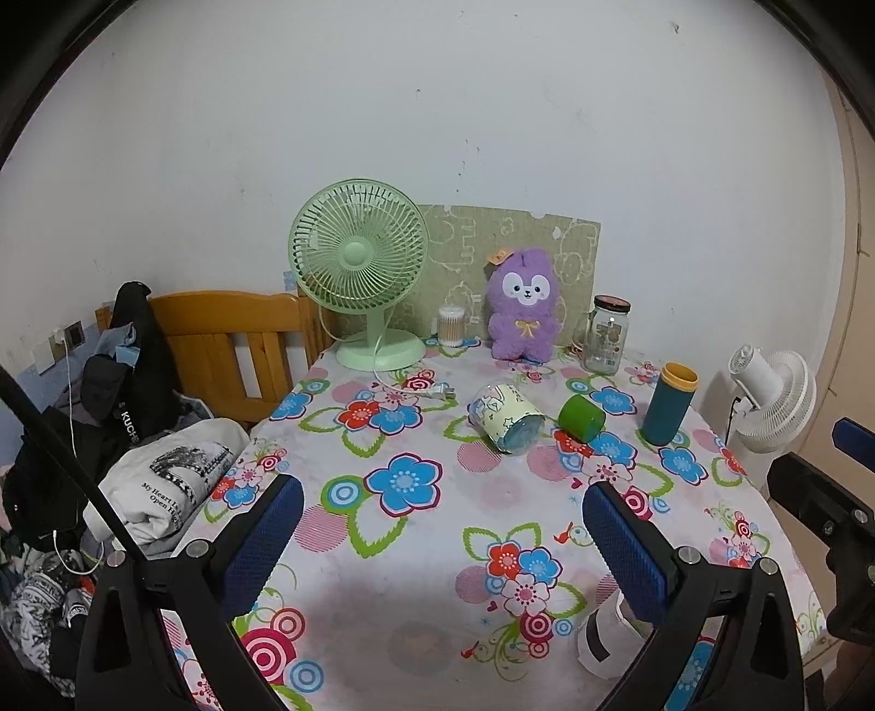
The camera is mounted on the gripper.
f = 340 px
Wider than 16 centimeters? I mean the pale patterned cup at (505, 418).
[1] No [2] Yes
1
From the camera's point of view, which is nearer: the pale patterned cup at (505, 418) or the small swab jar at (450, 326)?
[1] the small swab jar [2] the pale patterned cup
2
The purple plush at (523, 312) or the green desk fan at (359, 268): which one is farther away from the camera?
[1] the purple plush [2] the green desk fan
1
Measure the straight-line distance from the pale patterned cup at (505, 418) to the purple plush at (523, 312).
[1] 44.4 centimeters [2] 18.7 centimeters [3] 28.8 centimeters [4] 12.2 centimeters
3
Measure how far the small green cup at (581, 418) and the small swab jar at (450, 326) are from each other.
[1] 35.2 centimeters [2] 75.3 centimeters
1
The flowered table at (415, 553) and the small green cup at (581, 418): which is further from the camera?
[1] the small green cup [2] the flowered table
1
